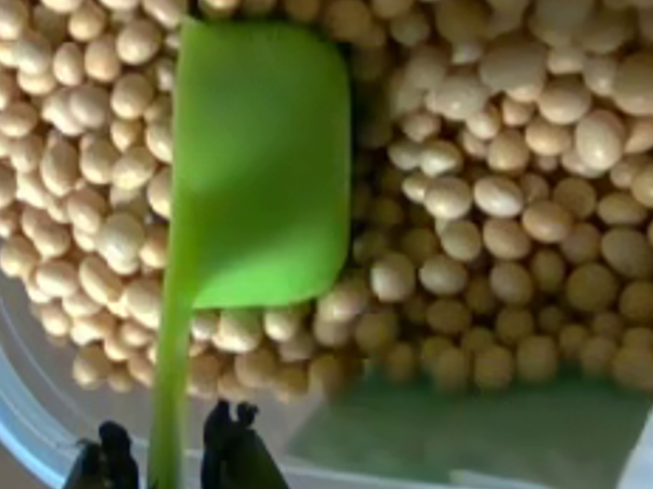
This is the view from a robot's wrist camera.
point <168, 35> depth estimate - 13.5 centimetres
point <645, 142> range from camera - 11.3 centimetres
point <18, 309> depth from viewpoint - 16.1 centimetres
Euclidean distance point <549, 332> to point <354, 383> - 3.0 centimetres
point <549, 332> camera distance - 13.2 centimetres
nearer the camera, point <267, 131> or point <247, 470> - point <247, 470>
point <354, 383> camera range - 14.5 centimetres
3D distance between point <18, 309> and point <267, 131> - 7.1 centimetres
